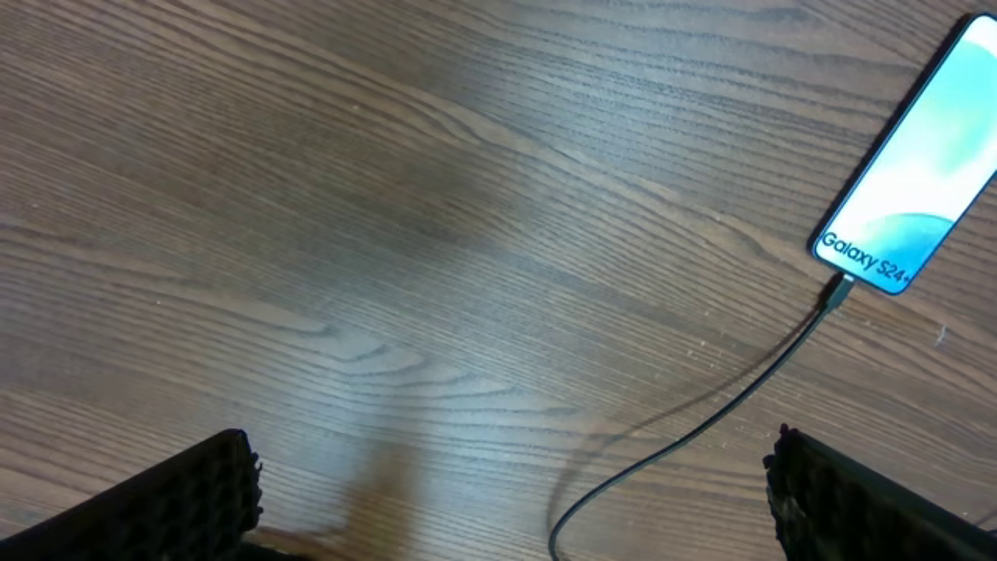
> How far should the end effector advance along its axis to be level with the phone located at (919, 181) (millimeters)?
Approx. 235 millimeters
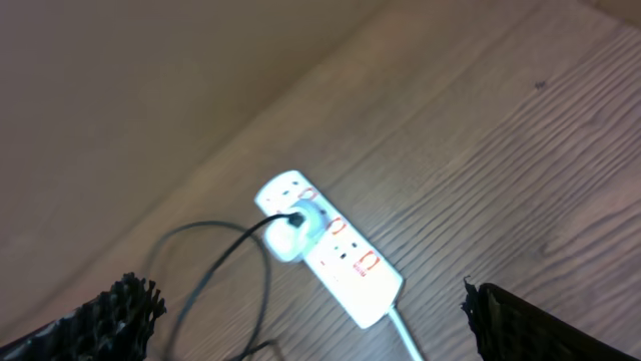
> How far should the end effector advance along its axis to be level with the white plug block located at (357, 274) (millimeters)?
Approx. 205 millimeters
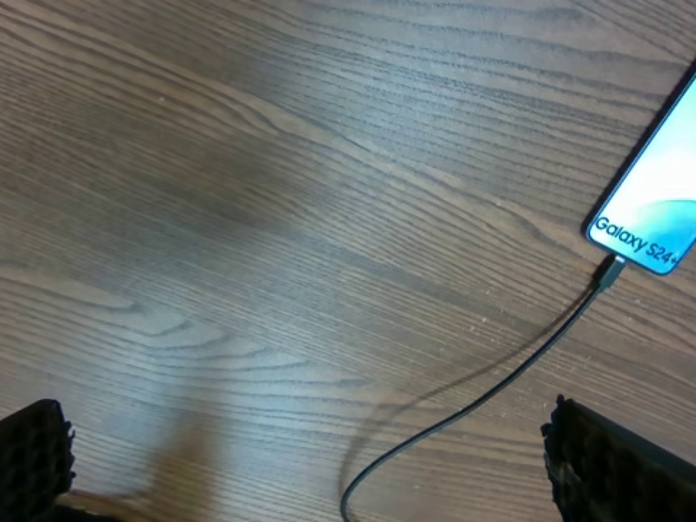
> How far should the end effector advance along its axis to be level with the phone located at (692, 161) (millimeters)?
Approx. 236 millimeters
